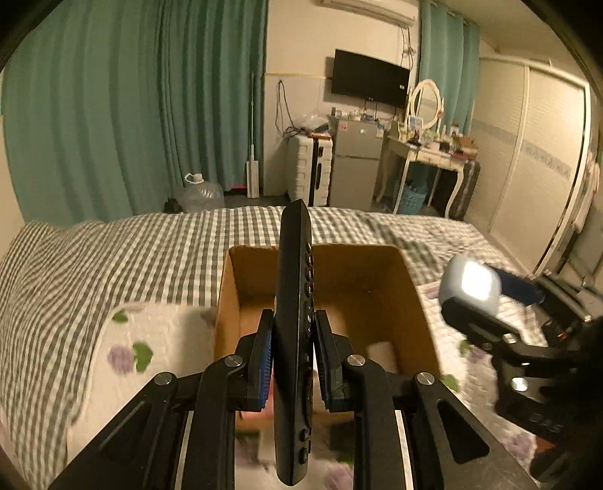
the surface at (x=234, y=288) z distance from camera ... 0.283 m
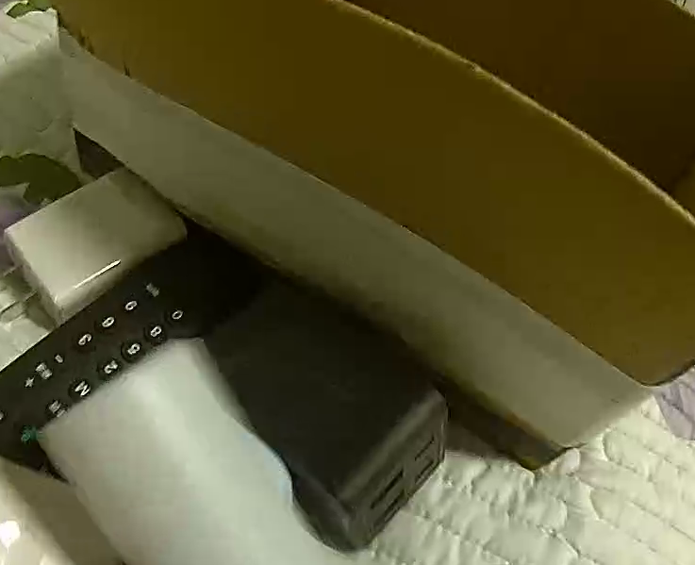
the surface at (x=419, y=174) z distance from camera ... 0.129 m
